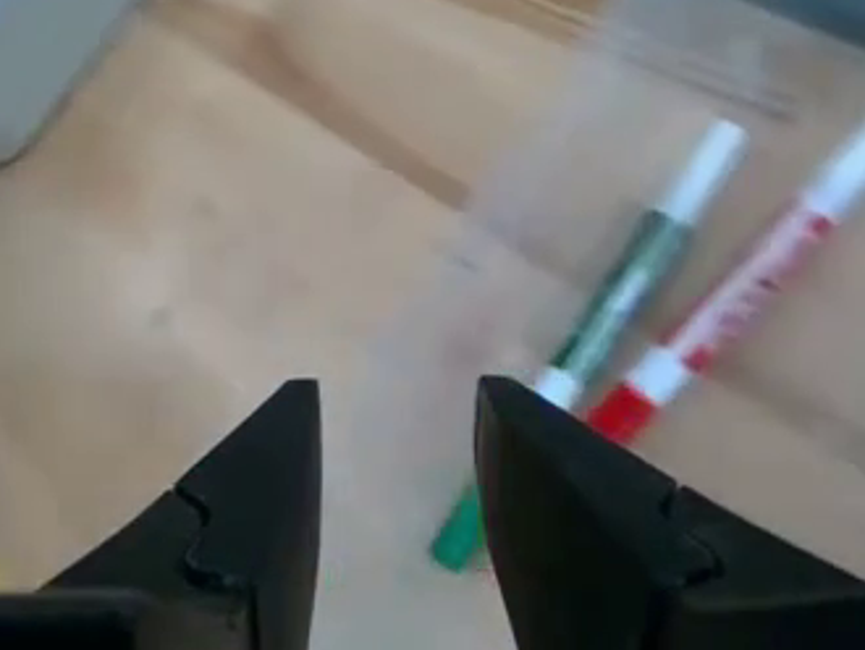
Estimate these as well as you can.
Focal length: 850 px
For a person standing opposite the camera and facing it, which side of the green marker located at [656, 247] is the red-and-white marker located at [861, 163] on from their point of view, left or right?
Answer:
Left.
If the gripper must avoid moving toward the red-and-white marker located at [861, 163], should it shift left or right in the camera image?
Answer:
Left.
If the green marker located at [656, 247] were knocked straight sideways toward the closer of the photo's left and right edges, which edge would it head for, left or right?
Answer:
Right.
